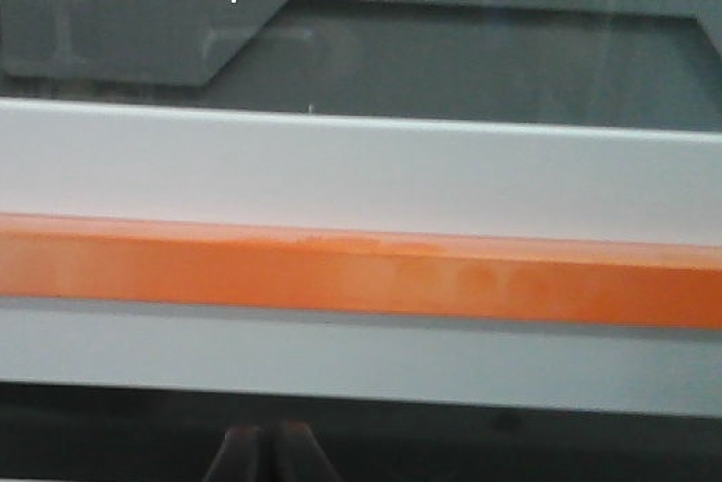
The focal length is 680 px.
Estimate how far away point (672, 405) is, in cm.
23.7
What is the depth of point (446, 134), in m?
0.221
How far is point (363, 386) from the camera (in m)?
0.243
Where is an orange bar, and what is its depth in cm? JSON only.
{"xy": [282, 270], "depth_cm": 21.7}
